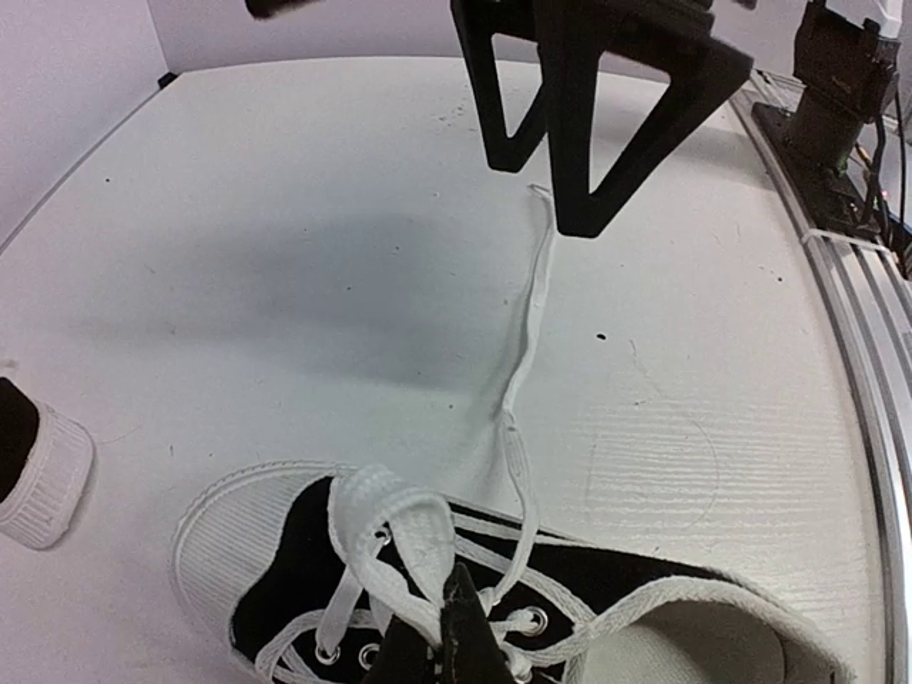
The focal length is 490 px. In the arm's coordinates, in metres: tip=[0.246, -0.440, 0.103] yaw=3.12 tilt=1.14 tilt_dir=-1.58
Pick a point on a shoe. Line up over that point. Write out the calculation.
Shoe: pixel (299, 559)
Going straight down, the gripper lands at: (454, 622)
Error right in the image ~ -0.051 m
Error up in the image ~ 0.016 m
Image right, in the arm's axes = (cos(yaw), sin(yaw)) = (cos(3.12), sin(3.12)) = (-1.000, 0.022)
Image up, in the arm's axes = (-sin(yaw), cos(yaw)) = (-0.022, -1.000)
Move = error right * image right + error up * image up = -0.051 * (-1.000, 0.022) + 0.016 * (-0.022, -1.000) = (0.051, -0.017) m
Goal = tip + move = (0.246, -0.440) + (0.051, -0.017) = (0.297, -0.457) m
Length of the move = sqrt(0.051**2 + (-0.017)**2) = 0.054 m
Lined up to begin with (within 0.02 m)? 0.054 >= 0.02, so no
